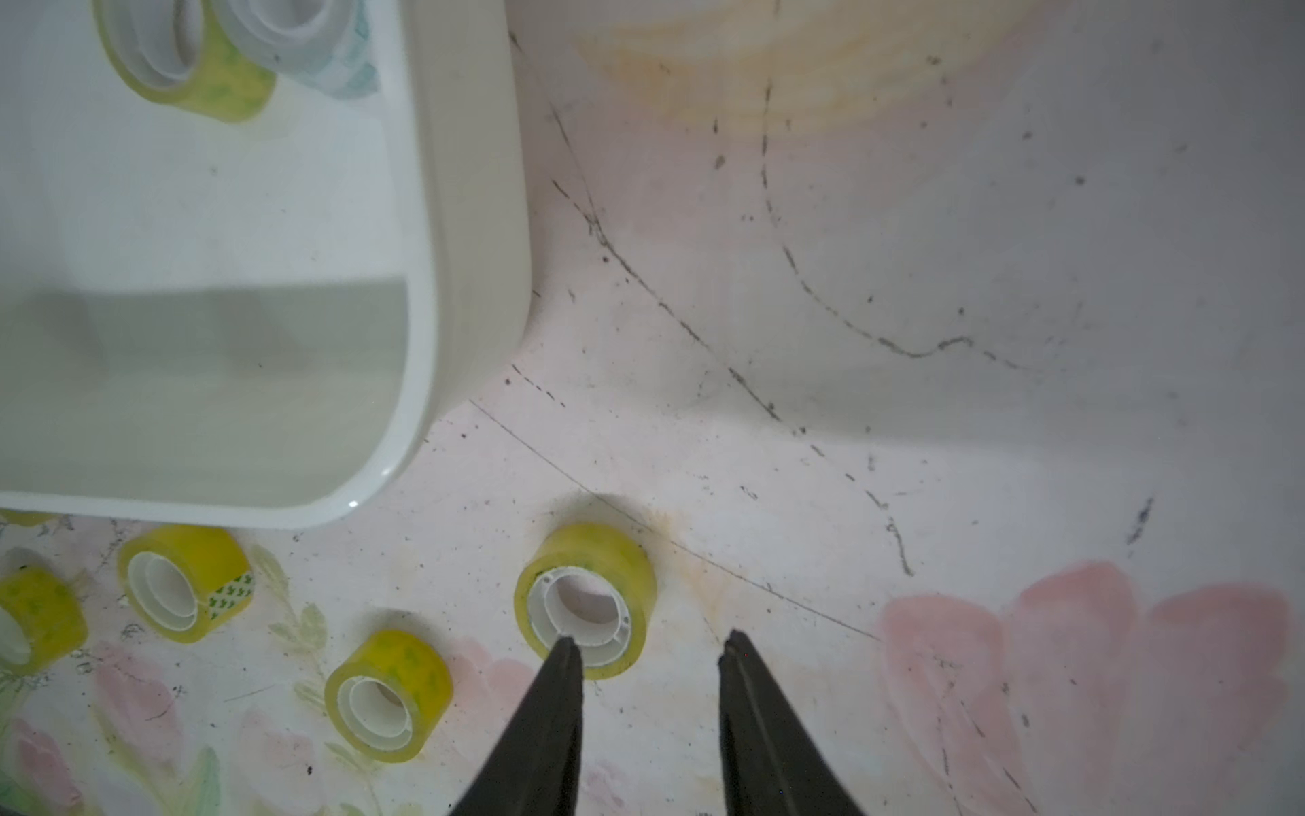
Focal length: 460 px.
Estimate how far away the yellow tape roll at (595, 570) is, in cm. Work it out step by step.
True span ~ 4.3 cm
Edges: (526, 567), (647, 625)
Span in the image = sqrt((647 - 526)**2 + (625 - 567)**2) = 134 px
Distance from the camera = focal length * true span / span in the image = 460 * 4.3 / 134 = 14.8 cm
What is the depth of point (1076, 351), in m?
0.116
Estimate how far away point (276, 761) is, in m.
0.237
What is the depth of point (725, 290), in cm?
13.1
